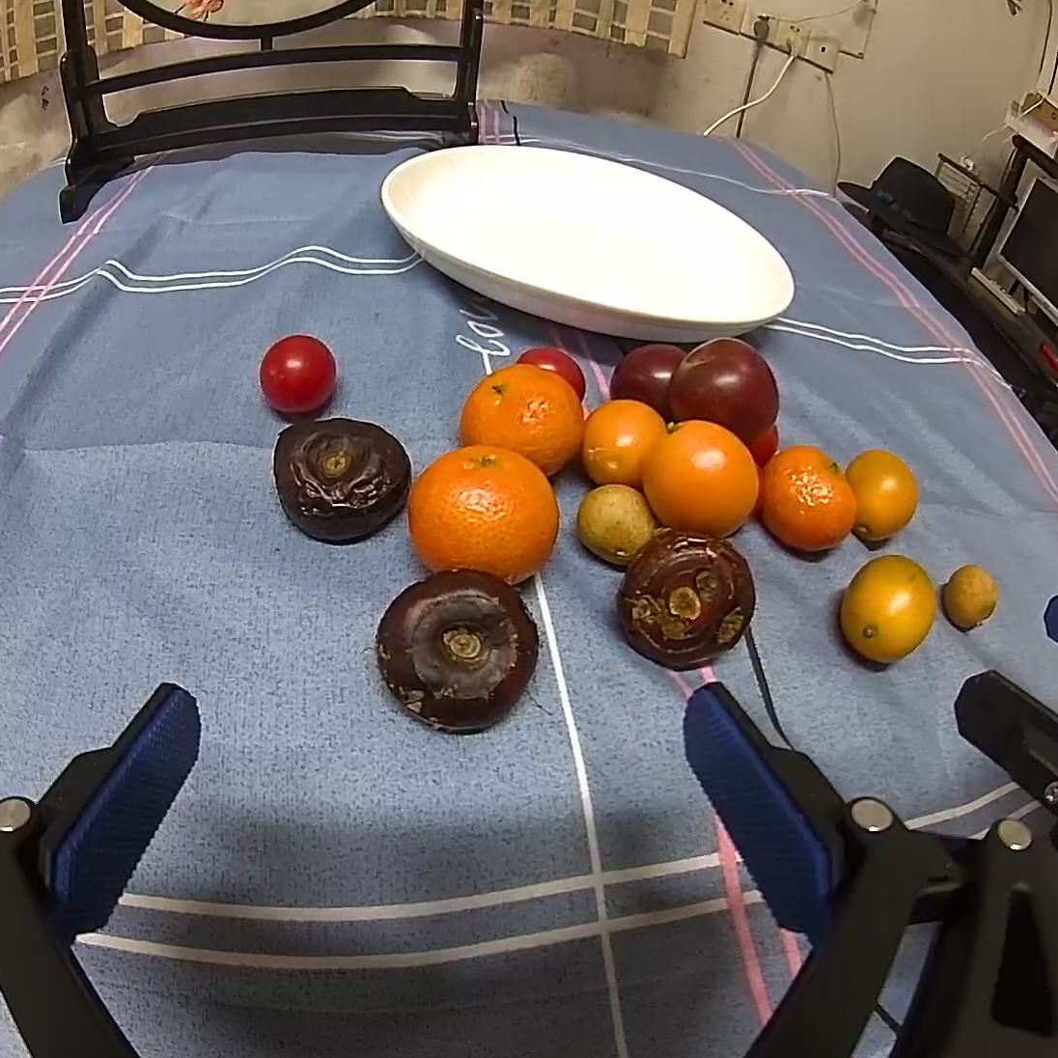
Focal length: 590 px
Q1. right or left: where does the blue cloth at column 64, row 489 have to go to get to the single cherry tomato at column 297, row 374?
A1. Right

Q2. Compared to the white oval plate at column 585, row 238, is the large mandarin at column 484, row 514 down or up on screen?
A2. Down

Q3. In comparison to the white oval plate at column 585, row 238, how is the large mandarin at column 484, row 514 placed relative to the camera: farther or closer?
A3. Closer

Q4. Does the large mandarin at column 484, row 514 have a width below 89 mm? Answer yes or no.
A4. Yes

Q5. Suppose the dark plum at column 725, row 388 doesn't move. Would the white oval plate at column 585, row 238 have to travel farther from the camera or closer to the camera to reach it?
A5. Closer

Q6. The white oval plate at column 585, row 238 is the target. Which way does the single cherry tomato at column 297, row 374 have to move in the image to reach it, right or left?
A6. Right

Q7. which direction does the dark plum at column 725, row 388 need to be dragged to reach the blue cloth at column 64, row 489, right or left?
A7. Left

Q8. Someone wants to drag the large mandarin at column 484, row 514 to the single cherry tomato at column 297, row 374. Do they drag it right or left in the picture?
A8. Left

